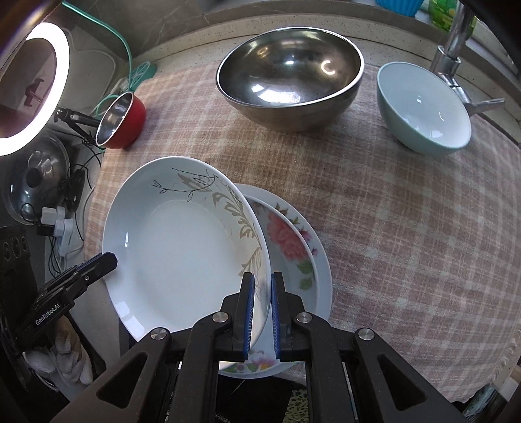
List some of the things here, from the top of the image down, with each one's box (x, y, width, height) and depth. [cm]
- stainless steel bowl: [216, 27, 148, 104]; 18.2 cm
- small red bowl: [96, 92, 50, 57]; 22.6 cm

